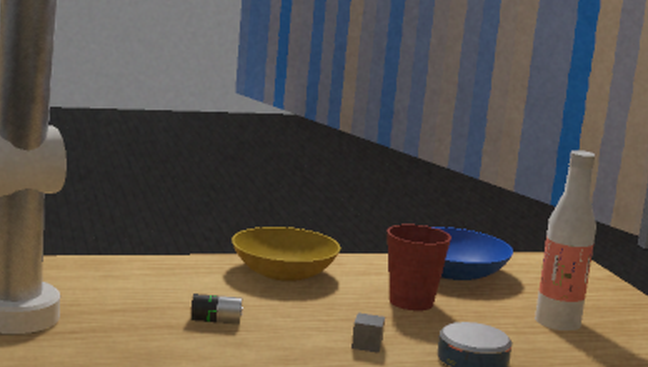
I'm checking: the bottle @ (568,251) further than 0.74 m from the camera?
Yes.
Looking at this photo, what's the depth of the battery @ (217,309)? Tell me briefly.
The battery @ (217,309) appears at a camera distance of 1.30 m.
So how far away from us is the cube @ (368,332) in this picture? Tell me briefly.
The cube @ (368,332) is at a depth of 1.27 m.
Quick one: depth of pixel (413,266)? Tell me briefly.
The camera is separated from pixel (413,266) by 1.39 m.
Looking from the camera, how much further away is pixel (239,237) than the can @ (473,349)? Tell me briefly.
Pixel (239,237) is more remote from the camera than the can @ (473,349) by 0.30 m.
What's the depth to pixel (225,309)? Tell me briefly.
Measured from the camera, pixel (225,309) is 1.30 m away.
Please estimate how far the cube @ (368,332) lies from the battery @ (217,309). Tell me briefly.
Measured in 3D, the distance from the cube @ (368,332) to the battery @ (217,309) is 0.19 m.
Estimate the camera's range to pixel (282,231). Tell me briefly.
Pixel (282,231) has a depth from the camera of 1.57 m.
